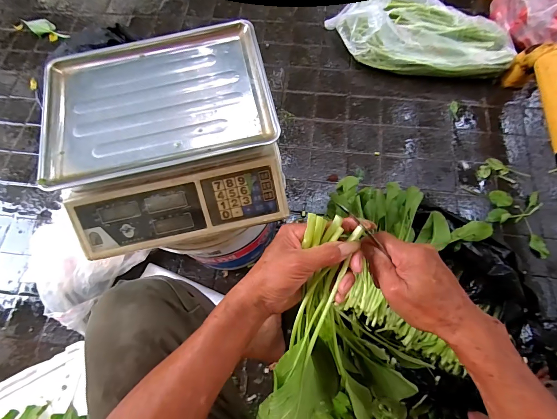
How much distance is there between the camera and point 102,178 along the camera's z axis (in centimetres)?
44.7

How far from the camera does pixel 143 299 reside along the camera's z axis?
333 millimetres

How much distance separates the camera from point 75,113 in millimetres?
469

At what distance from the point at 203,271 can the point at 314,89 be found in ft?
2.293

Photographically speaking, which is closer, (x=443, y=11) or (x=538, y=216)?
(x=538, y=216)

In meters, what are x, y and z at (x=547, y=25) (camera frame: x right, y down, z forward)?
(0.862, -0.590, 1.008)

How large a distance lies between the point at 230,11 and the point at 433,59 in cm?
76.1

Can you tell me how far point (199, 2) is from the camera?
1.254 m

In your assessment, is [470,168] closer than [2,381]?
No

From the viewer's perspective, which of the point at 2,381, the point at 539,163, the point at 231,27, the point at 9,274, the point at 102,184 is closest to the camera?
the point at 102,184

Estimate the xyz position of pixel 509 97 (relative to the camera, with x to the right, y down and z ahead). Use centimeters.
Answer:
(77.5, -37.3, 104.6)

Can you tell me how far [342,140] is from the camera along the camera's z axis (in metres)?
0.978

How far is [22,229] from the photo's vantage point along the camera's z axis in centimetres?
89.8

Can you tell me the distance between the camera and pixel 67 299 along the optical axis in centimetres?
74.8

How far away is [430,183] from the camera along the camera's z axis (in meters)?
0.907

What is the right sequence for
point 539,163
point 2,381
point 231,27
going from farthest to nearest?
point 539,163, point 2,381, point 231,27

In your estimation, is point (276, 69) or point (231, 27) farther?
point (276, 69)

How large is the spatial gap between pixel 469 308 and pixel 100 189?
482mm

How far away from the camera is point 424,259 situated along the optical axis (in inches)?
11.31

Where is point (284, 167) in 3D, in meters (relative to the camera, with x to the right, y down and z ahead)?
(0.017, -0.126, 0.940)

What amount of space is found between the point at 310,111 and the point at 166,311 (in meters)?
0.851

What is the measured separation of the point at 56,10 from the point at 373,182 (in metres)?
1.467

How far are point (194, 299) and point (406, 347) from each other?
486 mm
